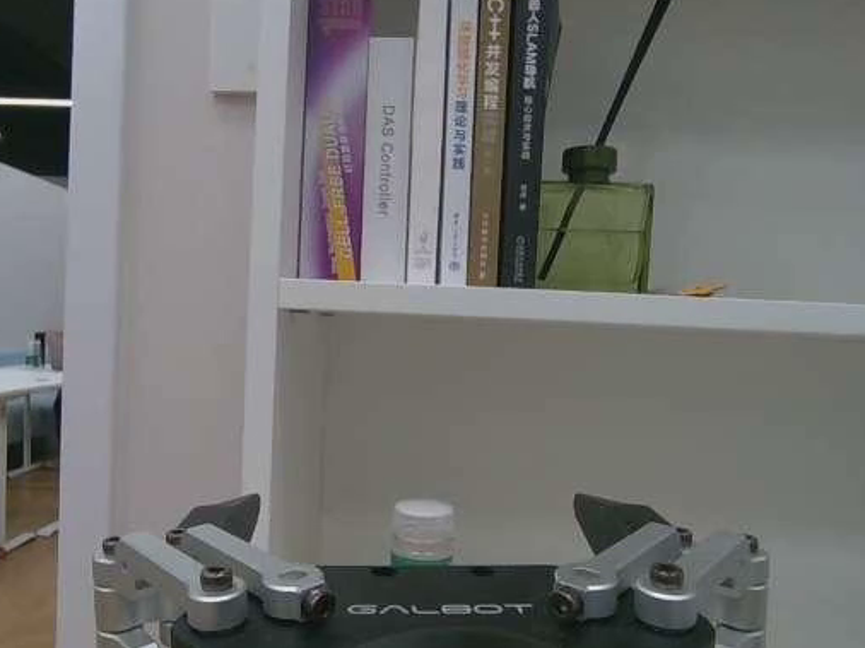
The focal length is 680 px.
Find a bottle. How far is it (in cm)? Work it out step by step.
Position in the image: (424, 541)
Endpoints: (392, 532), (453, 532)
Apparent size = 453 - 392 = 61 px
Actual size ≈ 3.9 cm
Distance = focal length * actual size / apparent size = 680 * 3.9 / 61 = 43.5 cm
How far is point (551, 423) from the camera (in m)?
0.635
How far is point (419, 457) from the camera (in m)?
0.641
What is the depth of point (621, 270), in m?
0.500
